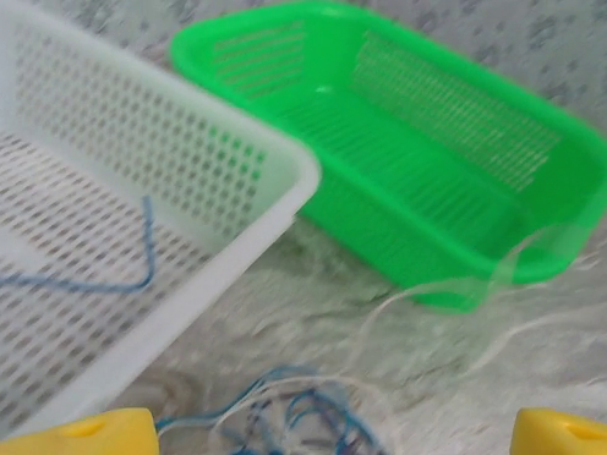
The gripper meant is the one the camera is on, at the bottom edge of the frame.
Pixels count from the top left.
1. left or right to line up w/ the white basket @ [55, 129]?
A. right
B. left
B
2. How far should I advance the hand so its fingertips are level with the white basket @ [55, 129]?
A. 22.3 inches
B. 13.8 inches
B
